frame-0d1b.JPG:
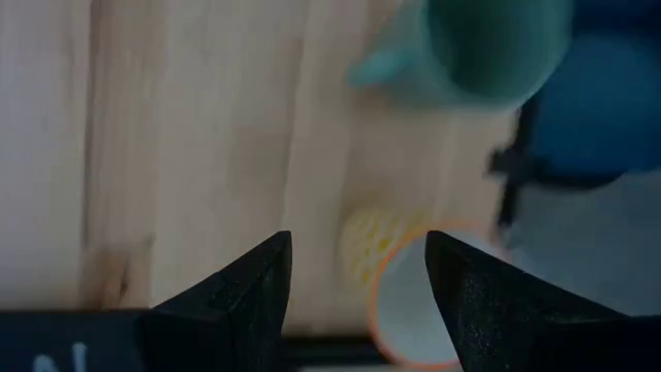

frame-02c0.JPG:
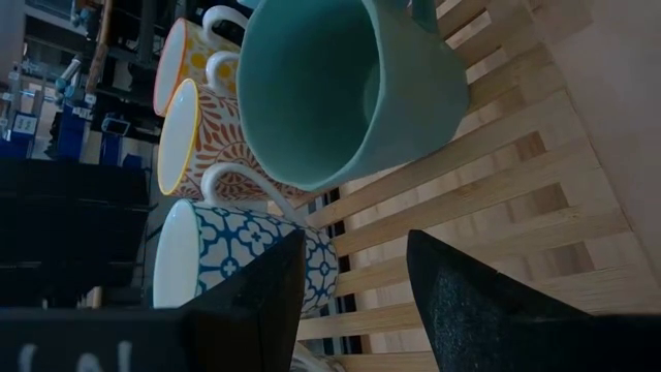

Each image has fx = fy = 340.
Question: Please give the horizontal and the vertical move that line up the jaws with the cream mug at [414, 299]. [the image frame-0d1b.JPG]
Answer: 4 centimeters to the right, then 7 centimeters down

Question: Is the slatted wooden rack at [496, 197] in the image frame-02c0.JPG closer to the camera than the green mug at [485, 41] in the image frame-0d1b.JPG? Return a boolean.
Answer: true

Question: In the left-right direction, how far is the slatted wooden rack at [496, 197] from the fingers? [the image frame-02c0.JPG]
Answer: 7 centimeters to the right

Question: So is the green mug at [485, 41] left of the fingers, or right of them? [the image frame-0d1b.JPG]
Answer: right

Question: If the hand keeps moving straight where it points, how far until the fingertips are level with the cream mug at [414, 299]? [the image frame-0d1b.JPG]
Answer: 6 centimeters

